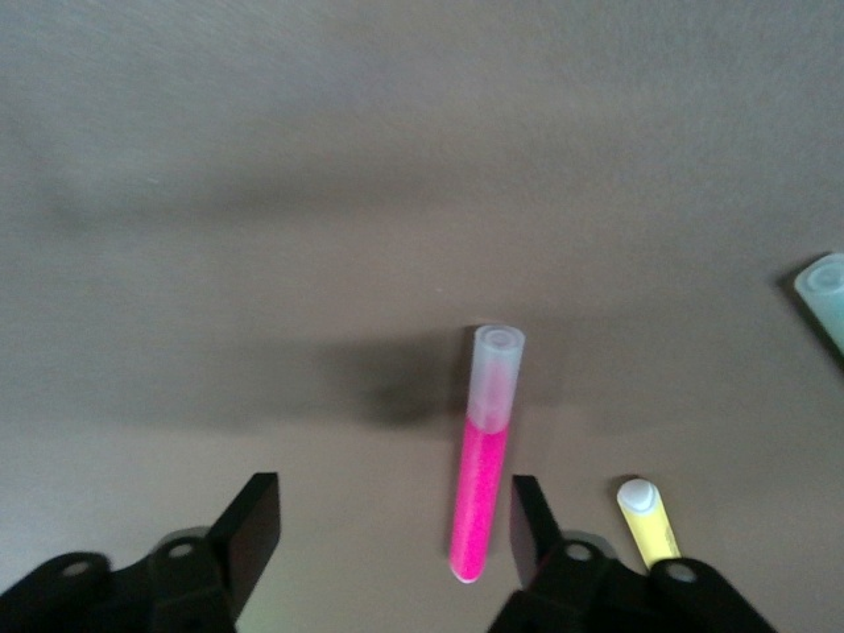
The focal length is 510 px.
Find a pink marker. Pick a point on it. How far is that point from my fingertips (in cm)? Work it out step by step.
Where the fingertips would meet: at (393, 515), depth ≈ 16.4 cm
Pink marker: at (483, 460), depth ≈ 18.8 cm
Ahead = object depth - fingertip depth = 18.8 - 16.4 = 2.4 cm
Right of the fingertips ≈ 3.2 cm
Down from the fingertips ≈ -1.1 cm
Total distance = √(ahead² + right² + down²) = √(2.4² + 3.2² + (-1.1)²) = 4.1 cm
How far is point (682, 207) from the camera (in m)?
0.141
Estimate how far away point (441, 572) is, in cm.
24.4
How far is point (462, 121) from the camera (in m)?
0.131
